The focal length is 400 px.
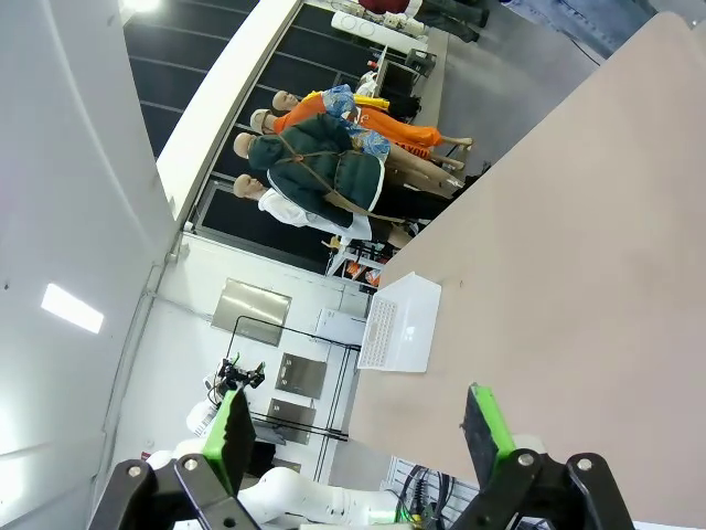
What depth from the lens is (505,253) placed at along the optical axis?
2.107ft

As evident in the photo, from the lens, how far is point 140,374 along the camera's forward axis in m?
3.491

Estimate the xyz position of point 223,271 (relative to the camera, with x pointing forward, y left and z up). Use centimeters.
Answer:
(408.9, 139.6, 7.3)

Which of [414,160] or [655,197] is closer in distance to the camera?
[655,197]

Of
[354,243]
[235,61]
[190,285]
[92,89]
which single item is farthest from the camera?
[235,61]

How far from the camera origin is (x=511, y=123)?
2.460 meters

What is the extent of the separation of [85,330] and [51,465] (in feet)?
3.422

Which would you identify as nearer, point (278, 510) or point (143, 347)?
point (278, 510)

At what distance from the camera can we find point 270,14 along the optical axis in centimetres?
479.2

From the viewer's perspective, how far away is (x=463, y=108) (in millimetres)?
3405

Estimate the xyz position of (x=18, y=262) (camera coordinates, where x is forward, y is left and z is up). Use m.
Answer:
(1.446, 1.636, 0.076)

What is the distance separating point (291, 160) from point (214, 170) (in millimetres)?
2656

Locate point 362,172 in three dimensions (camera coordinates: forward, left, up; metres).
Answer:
(2.158, -0.039, 0.579)

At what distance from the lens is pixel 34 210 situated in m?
1.481

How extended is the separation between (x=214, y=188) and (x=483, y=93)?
3.029 m

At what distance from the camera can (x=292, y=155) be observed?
2119 millimetres

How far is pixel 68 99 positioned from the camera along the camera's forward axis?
1446 mm

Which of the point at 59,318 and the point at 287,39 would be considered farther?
the point at 287,39

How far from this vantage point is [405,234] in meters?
2.756

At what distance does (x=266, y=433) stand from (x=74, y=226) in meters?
2.764

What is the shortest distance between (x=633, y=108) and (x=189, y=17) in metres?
5.711

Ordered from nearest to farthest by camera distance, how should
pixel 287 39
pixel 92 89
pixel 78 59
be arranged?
pixel 78 59, pixel 92 89, pixel 287 39

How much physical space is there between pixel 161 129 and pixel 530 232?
4.300 m
